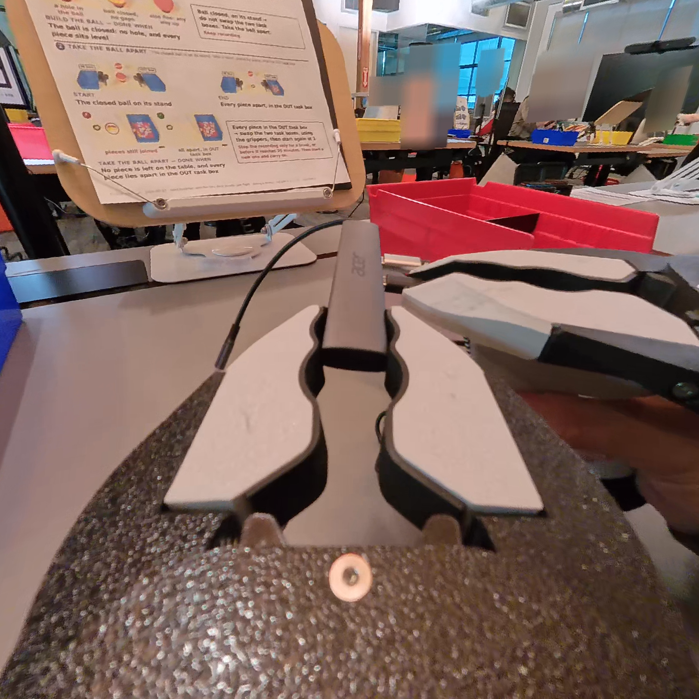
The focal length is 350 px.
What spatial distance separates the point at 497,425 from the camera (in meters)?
0.08

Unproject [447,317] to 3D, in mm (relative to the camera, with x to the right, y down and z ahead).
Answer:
(36, -12, 128)

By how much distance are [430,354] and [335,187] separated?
41.0 centimetres

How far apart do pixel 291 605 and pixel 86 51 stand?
483 mm

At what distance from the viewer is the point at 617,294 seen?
121mm

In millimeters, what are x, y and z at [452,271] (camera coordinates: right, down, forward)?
(44, -33, 145)

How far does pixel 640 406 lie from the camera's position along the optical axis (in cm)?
12.1

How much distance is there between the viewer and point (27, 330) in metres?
0.34

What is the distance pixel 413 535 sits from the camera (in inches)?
7.28

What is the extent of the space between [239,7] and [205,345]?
1.281ft

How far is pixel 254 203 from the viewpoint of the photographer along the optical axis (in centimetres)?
38.7

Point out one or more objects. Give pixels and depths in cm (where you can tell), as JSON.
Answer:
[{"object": "grey hub", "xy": [356, 275], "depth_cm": 13.8}, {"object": "instruction-sheet stand", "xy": [190, 61], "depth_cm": 36.3}, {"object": "grey table", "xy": [119, 374], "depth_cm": 29.0}, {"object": "red bin", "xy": [512, 217]}]

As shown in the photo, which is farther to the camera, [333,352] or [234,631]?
[333,352]

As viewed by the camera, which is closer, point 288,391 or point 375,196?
point 288,391

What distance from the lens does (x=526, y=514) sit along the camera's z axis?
62mm

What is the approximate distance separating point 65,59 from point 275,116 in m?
0.20

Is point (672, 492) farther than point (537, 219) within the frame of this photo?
No

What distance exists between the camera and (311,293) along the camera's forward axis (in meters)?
0.43
